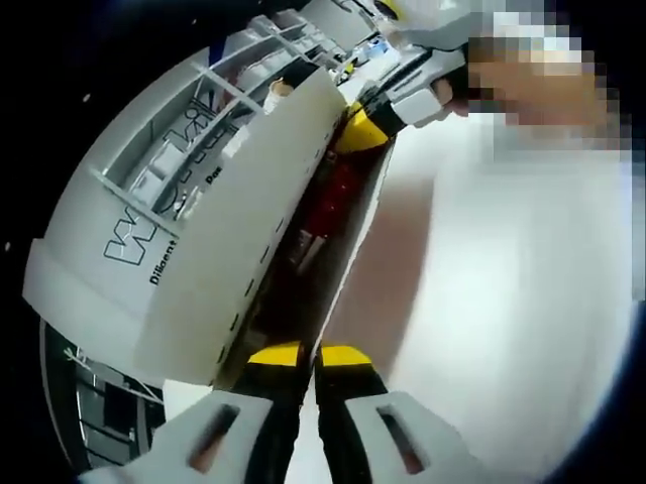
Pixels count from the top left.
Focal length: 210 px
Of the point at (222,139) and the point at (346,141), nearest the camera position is the point at (346,141).
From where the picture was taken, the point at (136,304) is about 62.7 inches away.
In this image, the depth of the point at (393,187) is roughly 8.8 inches.
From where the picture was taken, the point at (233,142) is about 73.5 inches away.
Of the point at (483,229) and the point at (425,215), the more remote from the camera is the point at (425,215).
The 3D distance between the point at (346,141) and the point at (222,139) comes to 106.0 inches.
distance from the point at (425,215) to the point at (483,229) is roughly 2.3 inches
